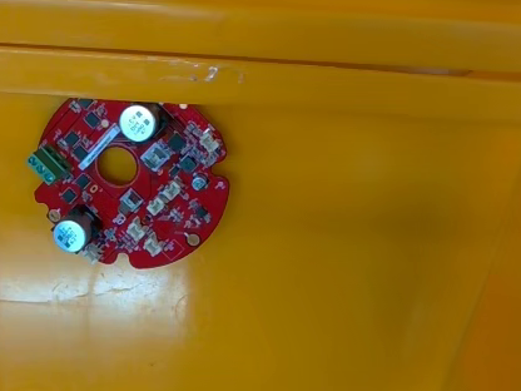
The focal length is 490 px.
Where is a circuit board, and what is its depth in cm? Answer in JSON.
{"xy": [174, 198], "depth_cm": 23.0}
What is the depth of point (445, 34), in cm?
14.9
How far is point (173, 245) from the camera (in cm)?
23.8
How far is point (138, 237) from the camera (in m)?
0.236
